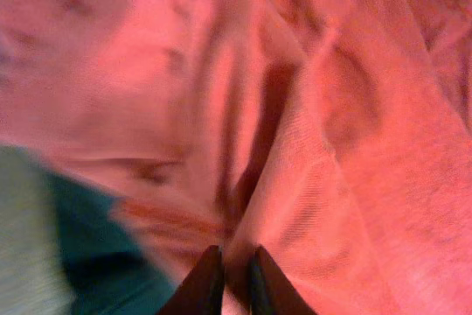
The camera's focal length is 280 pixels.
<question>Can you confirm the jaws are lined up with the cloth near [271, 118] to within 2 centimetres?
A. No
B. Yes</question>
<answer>A.</answer>
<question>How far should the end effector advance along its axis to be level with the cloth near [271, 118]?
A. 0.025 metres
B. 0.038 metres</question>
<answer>B.</answer>
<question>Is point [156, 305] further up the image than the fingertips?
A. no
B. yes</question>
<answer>A.</answer>
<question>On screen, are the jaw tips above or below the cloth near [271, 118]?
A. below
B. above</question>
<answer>A.</answer>
